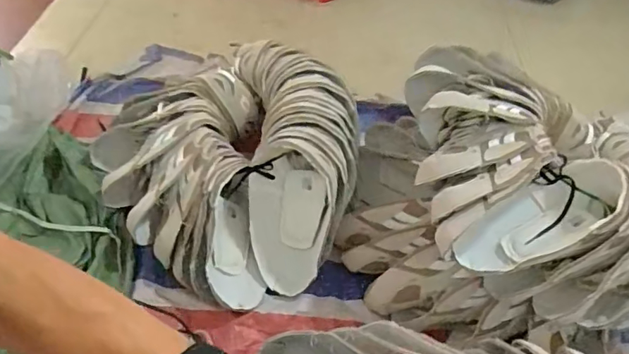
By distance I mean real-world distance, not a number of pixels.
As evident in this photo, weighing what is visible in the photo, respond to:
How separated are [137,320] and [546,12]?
5.253 feet

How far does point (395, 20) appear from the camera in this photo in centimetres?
159.7

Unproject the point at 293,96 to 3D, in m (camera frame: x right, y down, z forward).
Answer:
(-0.037, -0.142, 0.891)

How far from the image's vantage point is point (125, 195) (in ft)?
2.81

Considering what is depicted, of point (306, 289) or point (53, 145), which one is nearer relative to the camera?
point (306, 289)

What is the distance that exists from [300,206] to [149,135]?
0.29 metres

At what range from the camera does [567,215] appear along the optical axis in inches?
28.12

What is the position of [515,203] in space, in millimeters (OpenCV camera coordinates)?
(305, 40, 765)

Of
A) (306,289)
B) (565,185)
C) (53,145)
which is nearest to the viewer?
(565,185)

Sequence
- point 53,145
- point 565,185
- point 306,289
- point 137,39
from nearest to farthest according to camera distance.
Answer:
point 565,185
point 306,289
point 53,145
point 137,39

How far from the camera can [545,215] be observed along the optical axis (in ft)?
2.39

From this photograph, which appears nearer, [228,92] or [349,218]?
[349,218]

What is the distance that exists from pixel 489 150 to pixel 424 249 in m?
0.18

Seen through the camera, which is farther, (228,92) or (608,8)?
(608,8)

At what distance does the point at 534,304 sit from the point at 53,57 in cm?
94.6

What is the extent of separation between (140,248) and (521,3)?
4.568ft

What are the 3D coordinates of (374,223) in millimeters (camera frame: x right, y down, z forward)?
(99, 78, 836)

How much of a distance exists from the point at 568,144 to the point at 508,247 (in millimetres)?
242

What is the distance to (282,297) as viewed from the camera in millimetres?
814

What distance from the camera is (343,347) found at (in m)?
0.53

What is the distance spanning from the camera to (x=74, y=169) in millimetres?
899

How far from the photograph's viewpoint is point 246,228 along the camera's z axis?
33.89 inches

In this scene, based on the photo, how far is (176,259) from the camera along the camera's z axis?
0.76 metres
